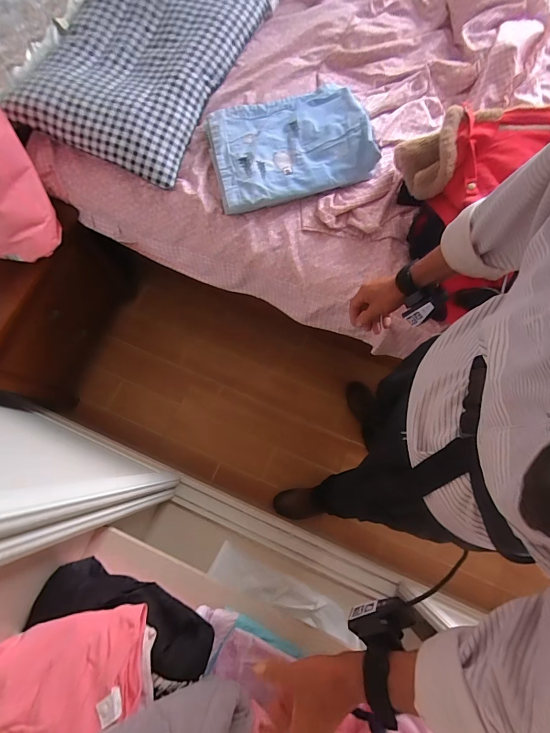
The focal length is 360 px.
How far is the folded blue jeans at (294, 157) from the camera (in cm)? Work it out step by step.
Endpoints: (212, 165), (373, 128)
Actual size ≈ 38.2 cm
Size in pixels = √((373 − 212)² + (165 − 128)²) = 165 px
Distance = focal length × actual size / size in pixels = 360 × 38.2 / 165 = 83.3 cm
